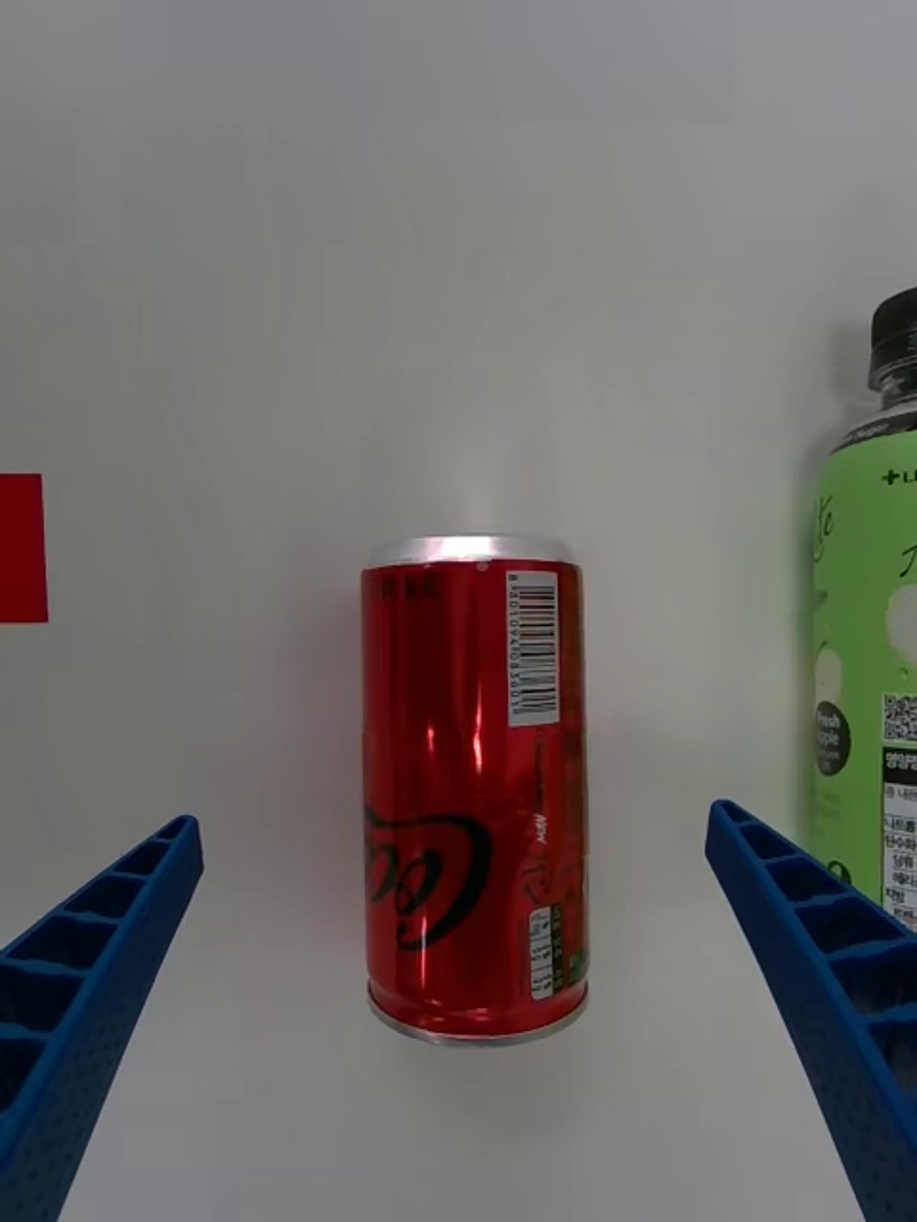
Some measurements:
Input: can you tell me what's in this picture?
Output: a shiny soda can lies on a pale surface between two blue gripper fingers, with part of a green-labelled bottle on the right and a bit of a flat red shape on the left.
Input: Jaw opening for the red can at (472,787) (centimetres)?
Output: The span of the red can at (472,787) from edge to edge is 5.0 cm.
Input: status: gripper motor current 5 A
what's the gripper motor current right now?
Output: the gripper motor current is 5 A.
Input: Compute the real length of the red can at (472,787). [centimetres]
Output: Tip to tip, the red can at (472,787) measures about 10.4 cm.
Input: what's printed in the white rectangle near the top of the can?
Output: a black barcode
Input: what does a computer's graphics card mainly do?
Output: renders images for the display
